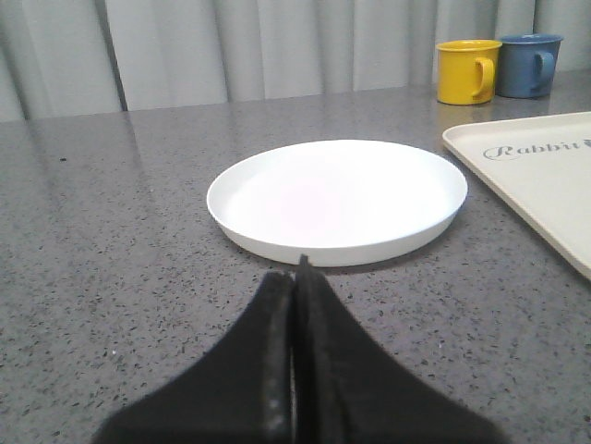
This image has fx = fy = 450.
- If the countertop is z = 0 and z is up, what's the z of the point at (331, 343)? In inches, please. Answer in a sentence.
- Its height is 4 inches.
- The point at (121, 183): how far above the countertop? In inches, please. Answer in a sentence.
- Its height is 0 inches.
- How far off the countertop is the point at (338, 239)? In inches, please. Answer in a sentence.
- Its height is 0 inches.
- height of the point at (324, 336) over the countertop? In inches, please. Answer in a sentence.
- Its height is 4 inches.
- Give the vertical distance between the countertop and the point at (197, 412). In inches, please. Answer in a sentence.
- It's 4 inches up.
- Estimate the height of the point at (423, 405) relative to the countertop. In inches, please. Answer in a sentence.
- It's 4 inches up.
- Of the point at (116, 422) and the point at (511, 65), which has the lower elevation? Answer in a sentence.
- The point at (511, 65) is lower.
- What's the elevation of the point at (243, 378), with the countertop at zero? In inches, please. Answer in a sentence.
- Its height is 4 inches.
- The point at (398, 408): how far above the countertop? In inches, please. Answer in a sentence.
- It's 4 inches up.
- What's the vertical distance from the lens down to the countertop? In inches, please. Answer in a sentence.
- The camera is at 6 inches.
